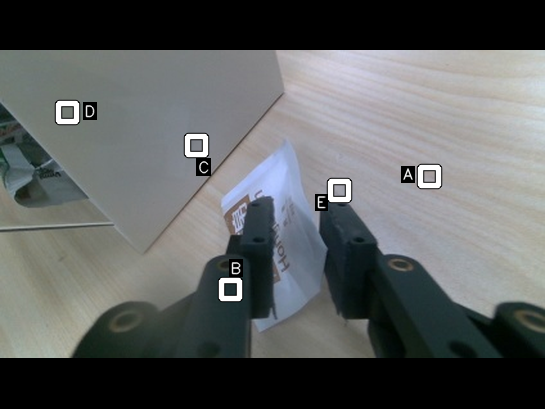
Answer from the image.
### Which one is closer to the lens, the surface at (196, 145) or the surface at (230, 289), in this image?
The surface at (230, 289).

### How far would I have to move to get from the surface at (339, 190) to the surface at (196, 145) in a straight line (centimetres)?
Approximately 7.3 cm.

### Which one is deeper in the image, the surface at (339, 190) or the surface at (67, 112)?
The surface at (339, 190).

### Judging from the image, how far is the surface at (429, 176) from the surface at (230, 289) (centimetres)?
Approximately 10.8 cm.

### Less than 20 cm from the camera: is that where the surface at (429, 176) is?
Yep.

